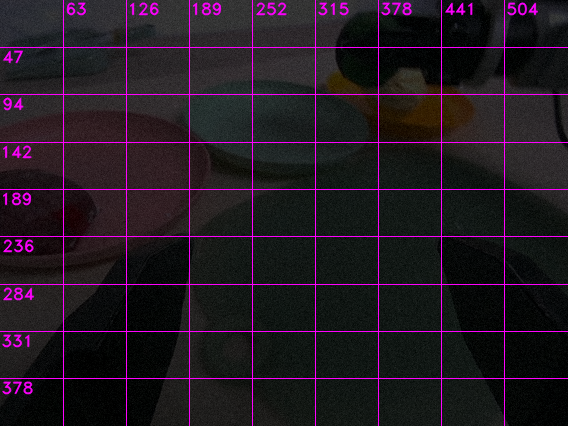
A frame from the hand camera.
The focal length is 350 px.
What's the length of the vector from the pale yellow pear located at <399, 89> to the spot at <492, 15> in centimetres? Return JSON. {"result_cm": 14}
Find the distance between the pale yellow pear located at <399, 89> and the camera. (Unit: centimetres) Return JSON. {"result_cm": 39}
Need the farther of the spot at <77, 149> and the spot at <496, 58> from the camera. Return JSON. {"result": "spot at <77, 149>"}
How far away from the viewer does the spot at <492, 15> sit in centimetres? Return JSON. {"result_cm": 25}
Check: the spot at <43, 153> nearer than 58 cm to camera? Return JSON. {"result": true}
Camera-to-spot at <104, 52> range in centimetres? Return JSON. {"result_cm": 49}
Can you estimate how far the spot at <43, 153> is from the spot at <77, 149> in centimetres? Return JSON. {"result_cm": 3}
